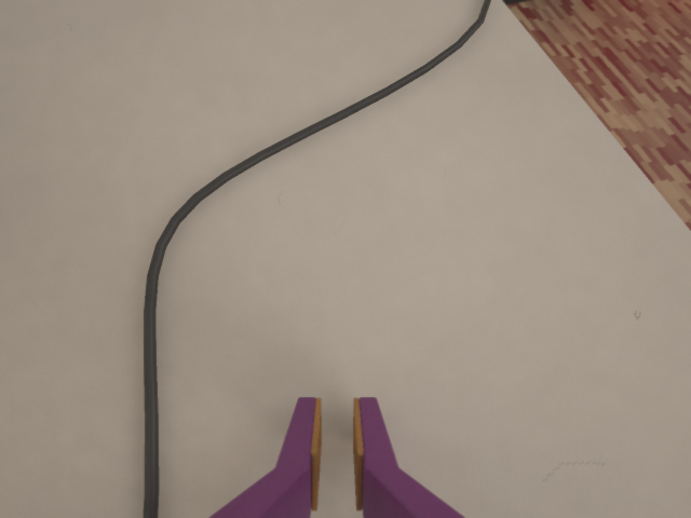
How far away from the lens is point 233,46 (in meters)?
0.16

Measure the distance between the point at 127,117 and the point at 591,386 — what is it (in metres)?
0.17

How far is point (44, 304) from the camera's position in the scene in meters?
0.11

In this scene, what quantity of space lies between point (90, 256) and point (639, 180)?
7.17 inches

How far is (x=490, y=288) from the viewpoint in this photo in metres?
0.12

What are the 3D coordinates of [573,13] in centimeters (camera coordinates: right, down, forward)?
(80.1, -86.1, 143.5)

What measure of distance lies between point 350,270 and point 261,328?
31 mm

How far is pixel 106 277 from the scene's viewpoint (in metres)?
0.12

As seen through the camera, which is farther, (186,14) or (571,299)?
(186,14)

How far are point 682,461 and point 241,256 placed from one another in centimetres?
12.9

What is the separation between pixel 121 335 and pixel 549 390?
11.6 cm

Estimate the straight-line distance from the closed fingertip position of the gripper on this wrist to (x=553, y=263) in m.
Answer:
0.08

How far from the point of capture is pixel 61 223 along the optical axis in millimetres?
124

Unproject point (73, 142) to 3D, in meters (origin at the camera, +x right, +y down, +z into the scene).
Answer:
(-0.091, -0.039, 0.138)

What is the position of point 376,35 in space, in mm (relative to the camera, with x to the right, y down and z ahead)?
(13, -94, 171)

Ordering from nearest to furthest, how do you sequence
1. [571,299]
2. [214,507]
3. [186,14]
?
[214,507] < [571,299] < [186,14]

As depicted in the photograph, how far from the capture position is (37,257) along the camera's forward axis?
0.389 feet

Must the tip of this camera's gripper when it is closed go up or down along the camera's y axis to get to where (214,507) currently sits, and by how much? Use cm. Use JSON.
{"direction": "down", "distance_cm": 1.8}

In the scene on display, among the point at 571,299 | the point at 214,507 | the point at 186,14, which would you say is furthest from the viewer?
the point at 186,14

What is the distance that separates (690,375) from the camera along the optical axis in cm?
11.4

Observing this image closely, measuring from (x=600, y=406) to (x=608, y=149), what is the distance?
94mm

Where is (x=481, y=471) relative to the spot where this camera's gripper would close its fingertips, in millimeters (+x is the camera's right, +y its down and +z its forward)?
(35, 13, 1)

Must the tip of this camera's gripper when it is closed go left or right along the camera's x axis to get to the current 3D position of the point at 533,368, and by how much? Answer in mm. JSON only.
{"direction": "right", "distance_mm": 54}

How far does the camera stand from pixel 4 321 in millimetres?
110

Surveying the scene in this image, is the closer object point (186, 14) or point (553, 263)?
point (553, 263)

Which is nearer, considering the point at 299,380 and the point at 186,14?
the point at 299,380

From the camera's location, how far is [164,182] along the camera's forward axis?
0.13 m
